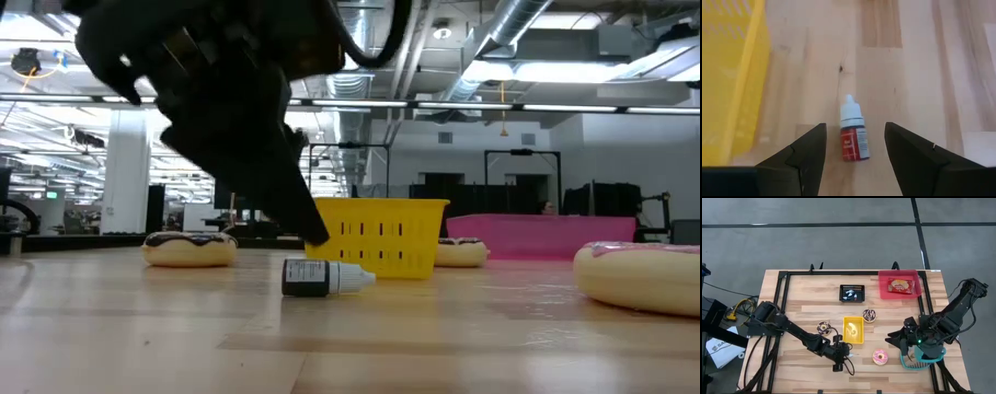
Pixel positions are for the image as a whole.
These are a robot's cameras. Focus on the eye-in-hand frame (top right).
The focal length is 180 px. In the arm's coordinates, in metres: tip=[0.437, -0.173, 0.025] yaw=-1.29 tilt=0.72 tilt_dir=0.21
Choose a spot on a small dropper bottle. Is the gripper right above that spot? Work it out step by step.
Small dropper bottle: pixel (853, 133)
Going straight down, the gripper lands at: (856, 134)
Error right in the image ≈ -0.002 m
Error up in the image ≈ 0.001 m
Image right, in the arm's axes = (cos(yaw), sin(yaw)) = (cos(-1.29), sin(-1.29)) = (0.277, -0.961)
Image up, in the arm's axes = (-sin(yaw), cos(yaw)) = (0.961, 0.277)
Move = error right · image right + error up · image up = -0.002 · (0.277, -0.961) + 0.001 · (0.961, 0.277) = (0.000, 0.002) m
New position = tip + move = (0.437, -0.173) + (0.000, 0.002) = (0.437, -0.171) m
Distance to move = √(0.000² + 0.002²) = 0.002 m
Lined up (within 0.02 m)? 0.002 < 0.02, so yes
